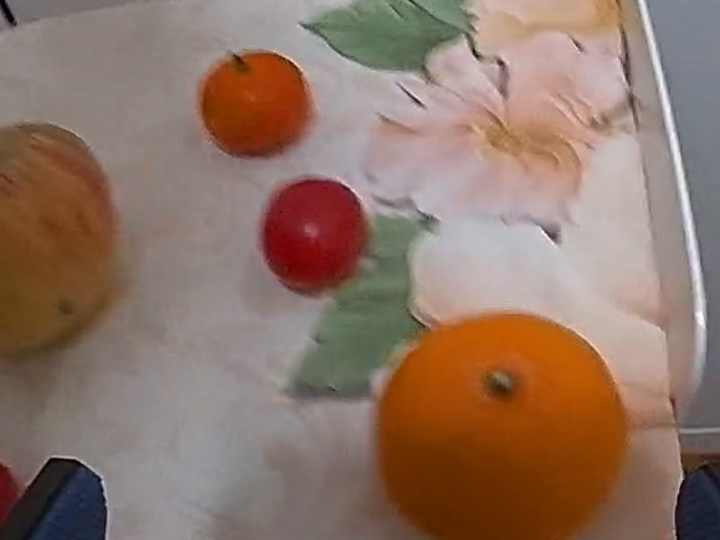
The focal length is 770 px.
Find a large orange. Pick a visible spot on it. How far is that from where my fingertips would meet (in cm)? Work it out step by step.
Where the fingertips would meet: at (389, 474), depth ≈ 12.9 cm
Large orange: at (503, 428), depth ≈ 14.9 cm
Forward = object depth − fingertip depth = 14.9 − 12.9 = 2.0 cm
Right of the fingertips ≈ 2.3 cm
Down from the fingertips ≈ -0.4 cm
Distance = √(forward² + right² + down²) = √(2.0² + 2.3² + (-0.4)²) = 3.1 cm
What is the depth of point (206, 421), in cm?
20.5
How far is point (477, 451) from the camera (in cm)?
14.9
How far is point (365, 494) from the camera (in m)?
0.187
